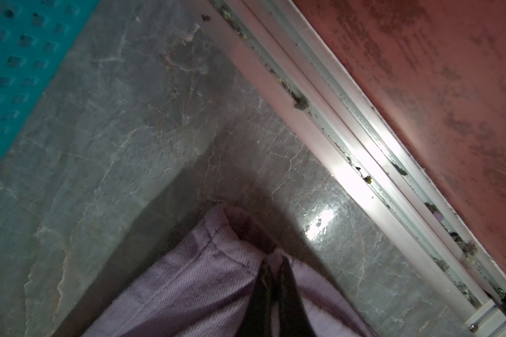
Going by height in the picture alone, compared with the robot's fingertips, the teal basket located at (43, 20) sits higher.
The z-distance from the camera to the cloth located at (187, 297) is 13.0 centimetres.
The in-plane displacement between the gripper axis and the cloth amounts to 5.5 centimetres to the left and 4.8 centimetres down.
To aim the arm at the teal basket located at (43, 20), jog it 10.4 centimetres to the left and 10.2 centimetres up.
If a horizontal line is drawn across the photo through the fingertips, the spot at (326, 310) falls below it.
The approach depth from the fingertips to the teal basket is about 4.6 centimetres.
